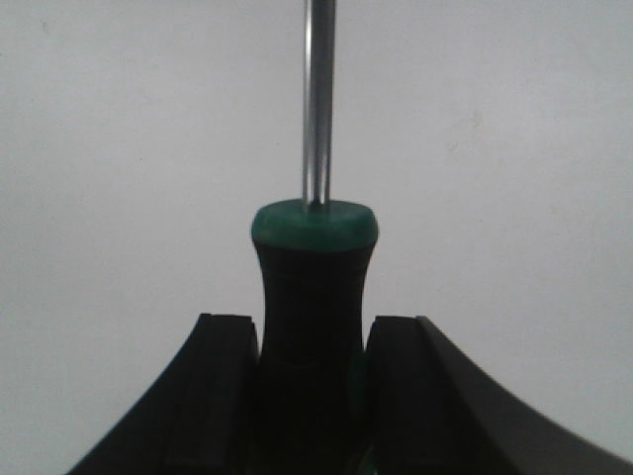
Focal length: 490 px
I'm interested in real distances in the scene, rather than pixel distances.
**How far do you reckon pixel column 247, row 360 is from pixel column 149, row 332?**
0.251 metres

**need distance pixel column 324, row 233 to pixel column 30, row 202**
0.317 metres

**Compared with pixel column 30, row 202, is pixel column 198, row 362 closer to the camera?**
yes

**Pixel column 149, row 332 vs pixel column 247, row 360, which is nearer the lens?**
pixel column 247, row 360

**Would you say pixel column 387, row 85 sits under 0.76 metres away from the camera?**
yes

**distance camera pixel column 324, row 233**
0.090 metres

